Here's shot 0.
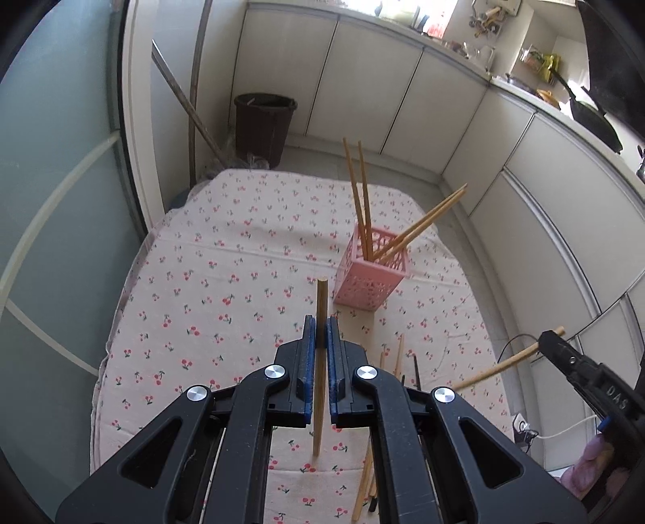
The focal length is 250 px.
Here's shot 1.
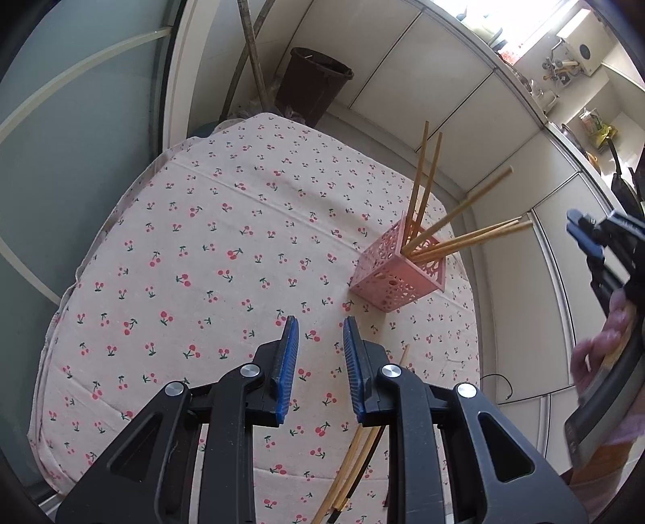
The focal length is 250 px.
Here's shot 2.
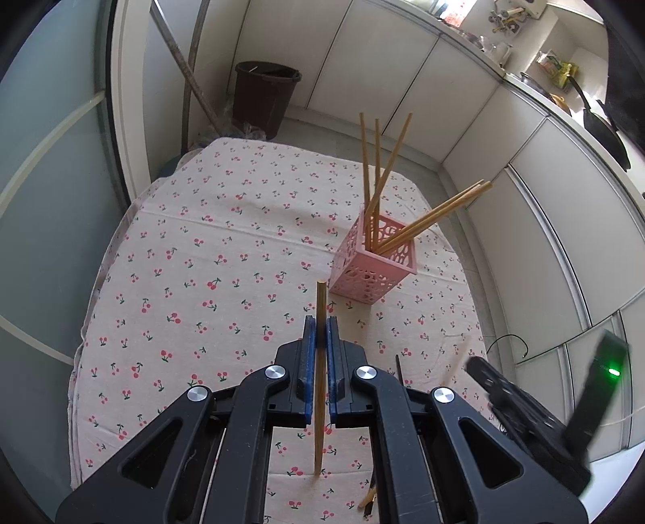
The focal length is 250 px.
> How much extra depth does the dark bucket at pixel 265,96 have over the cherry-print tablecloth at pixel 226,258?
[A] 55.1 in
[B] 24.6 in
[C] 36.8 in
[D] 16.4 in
D
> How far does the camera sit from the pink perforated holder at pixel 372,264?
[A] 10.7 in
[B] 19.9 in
A
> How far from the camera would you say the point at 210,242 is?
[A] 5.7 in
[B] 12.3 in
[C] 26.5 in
B
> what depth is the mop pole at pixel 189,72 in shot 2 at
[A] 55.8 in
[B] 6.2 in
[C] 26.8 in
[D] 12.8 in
D
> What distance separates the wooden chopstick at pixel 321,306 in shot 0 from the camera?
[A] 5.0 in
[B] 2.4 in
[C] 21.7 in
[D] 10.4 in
A
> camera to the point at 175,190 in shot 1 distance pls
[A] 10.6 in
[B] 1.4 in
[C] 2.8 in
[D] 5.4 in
A
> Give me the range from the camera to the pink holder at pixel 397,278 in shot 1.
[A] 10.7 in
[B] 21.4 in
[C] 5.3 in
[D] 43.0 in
A
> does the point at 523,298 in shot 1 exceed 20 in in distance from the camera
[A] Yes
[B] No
A
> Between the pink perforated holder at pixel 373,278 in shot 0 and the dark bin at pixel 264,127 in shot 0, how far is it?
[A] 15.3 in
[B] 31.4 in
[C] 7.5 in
B
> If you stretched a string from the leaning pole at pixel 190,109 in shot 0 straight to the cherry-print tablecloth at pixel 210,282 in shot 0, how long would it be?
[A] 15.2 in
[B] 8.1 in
A
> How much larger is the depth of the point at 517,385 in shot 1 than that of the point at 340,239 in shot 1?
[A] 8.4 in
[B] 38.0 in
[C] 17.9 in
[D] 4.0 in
A
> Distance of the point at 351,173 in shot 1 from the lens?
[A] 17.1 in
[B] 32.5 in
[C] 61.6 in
A
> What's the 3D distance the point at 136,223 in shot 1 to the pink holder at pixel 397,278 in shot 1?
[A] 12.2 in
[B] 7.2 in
A
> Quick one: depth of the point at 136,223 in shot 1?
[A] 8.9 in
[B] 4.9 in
A
